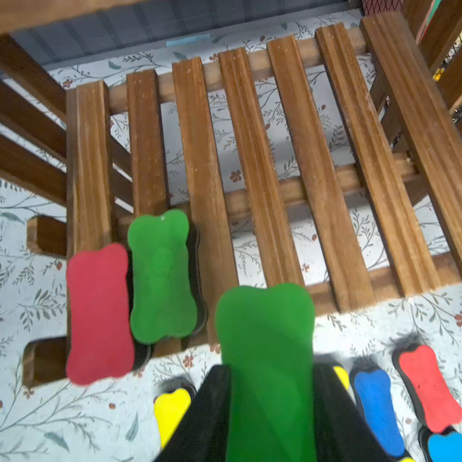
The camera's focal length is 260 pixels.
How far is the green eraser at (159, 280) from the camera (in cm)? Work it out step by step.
Real size ≈ 6.5 cm
Edge pixels: (154, 216), (165, 337)
Size in the image = sqrt((165 - 154)^2 + (337 - 216)^2) = 121 px
Distance = focal length * real size / size in the image = 260 * 6.5 / 121 = 14.0 cm
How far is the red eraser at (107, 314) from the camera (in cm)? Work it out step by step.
Real size ≈ 3.3 cm
Edge pixels: (70, 314), (129, 314)
Size in the image = 129 - 70 = 59 px
Distance = focal length * real size / size in the image = 260 * 3.3 / 59 = 14.5 cm
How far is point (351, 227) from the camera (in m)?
0.17
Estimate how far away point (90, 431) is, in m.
0.28
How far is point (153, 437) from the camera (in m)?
0.28
